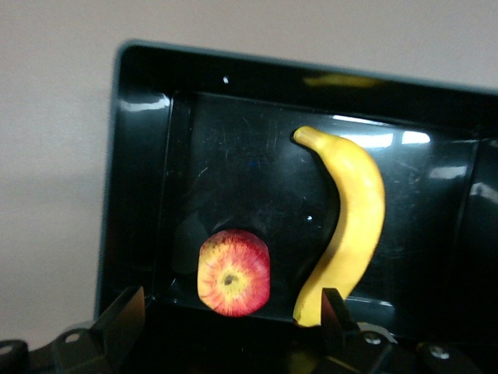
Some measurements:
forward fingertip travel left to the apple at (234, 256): 81 millimeters
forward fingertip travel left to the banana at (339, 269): 103 millimeters
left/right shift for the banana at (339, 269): 89 millimeters to the right
